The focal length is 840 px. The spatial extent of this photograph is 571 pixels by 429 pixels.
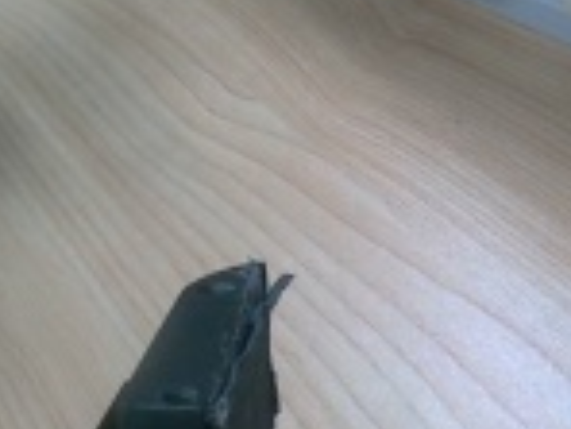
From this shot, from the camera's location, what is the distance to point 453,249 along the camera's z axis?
215 mm

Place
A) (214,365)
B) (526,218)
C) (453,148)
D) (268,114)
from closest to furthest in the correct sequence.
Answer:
(214,365) < (526,218) < (453,148) < (268,114)

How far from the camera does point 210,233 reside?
0.252 metres

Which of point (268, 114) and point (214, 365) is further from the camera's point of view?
point (268, 114)

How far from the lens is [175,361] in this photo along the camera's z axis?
80mm

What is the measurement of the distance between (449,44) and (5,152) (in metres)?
0.165

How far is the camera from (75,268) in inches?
10.42

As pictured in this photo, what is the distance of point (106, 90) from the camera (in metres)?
0.322

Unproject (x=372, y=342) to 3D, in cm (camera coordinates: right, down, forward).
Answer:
(2.2, 3.2, 20.6)

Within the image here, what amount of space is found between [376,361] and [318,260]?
3.8cm

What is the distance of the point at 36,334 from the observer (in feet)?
0.831

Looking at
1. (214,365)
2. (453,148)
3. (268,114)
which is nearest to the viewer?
(214,365)

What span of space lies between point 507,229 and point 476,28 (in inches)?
3.29

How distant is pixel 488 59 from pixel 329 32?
6.1 cm

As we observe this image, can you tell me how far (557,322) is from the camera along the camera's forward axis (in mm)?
190

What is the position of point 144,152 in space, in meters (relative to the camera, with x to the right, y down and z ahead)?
(-0.046, -0.020, 0.290)

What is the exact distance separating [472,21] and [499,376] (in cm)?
13.0

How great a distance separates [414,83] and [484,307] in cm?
8.8

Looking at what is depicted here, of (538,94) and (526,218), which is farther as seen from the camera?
(538,94)

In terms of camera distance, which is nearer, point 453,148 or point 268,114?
point 453,148

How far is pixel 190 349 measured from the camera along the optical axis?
0.082 m

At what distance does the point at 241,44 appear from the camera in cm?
30.8

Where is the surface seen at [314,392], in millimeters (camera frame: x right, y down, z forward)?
(7, 44, 203)
